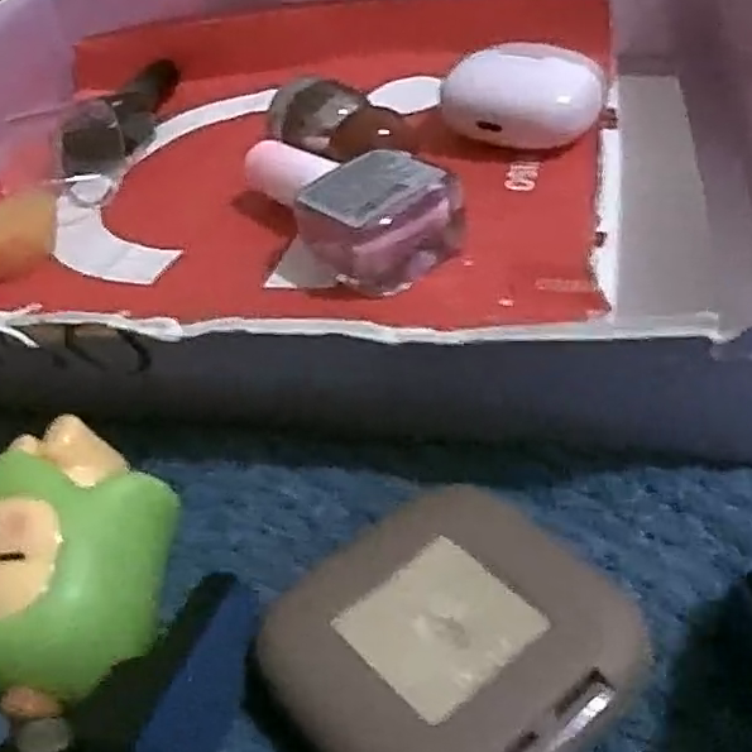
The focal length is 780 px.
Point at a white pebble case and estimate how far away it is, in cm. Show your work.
Position in the image: (523, 95)
Edges: (437, 98), (609, 98)
Apparent size = 609 - 437 = 172 px
Actual size ≈ 5.4 cm
Distance from the camera = focal length · actual size / apparent size = 780 · 5.4 / 172 = 24.5 cm
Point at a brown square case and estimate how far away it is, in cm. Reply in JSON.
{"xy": [454, 685], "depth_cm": 9.8}
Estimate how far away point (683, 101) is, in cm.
27.1
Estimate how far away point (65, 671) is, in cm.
9.7
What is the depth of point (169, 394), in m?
0.144
